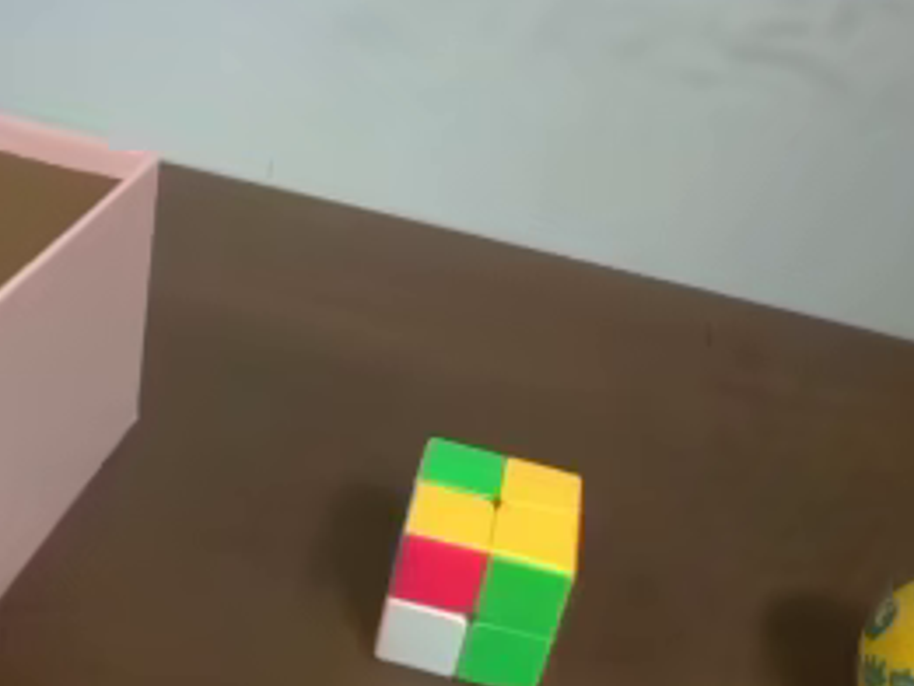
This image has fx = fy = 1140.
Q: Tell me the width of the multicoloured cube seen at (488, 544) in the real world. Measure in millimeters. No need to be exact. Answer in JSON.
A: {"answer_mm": 49}
